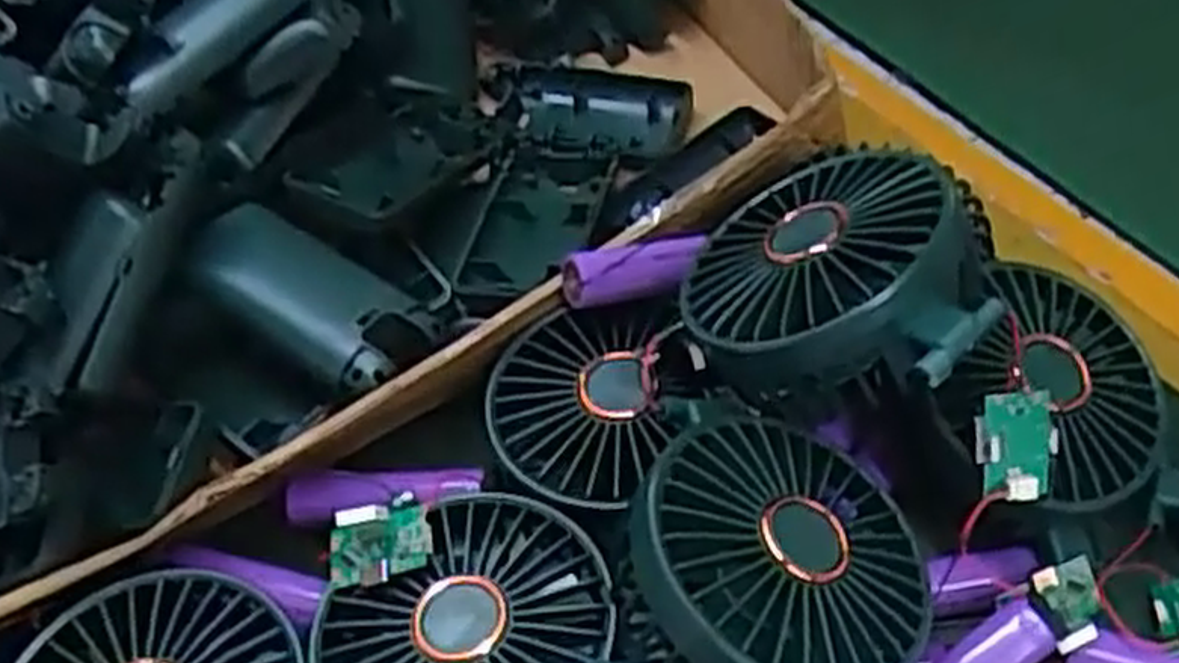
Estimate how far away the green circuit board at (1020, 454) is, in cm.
34.2
